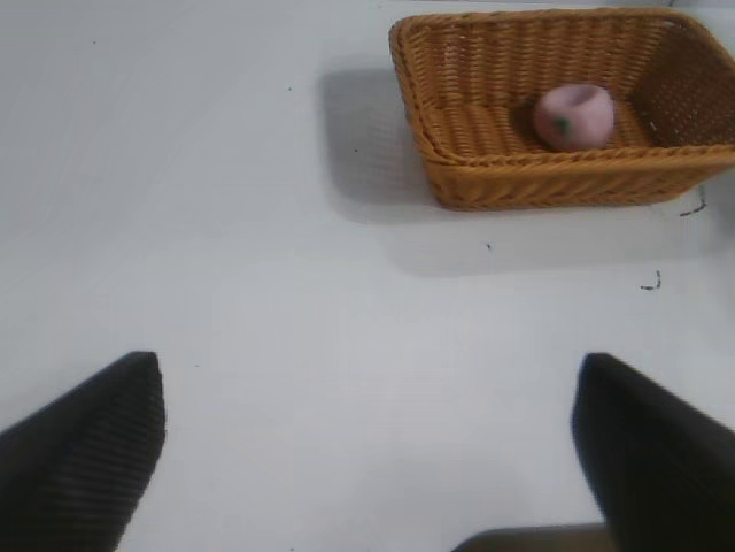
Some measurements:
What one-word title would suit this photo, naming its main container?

Basket

Say how far the spot at (350,106) is from the basket at (459,173).

It comes to 170 mm.

What's the camera's distance to the spot at (350,106)?

It's about 500 mm away.

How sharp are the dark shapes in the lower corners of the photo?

Blurry and out of focus

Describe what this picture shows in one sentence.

A brown woven basket holding a rounded pink object sits on a pale, marked surface, with dark gripper fingers at the lower corners.

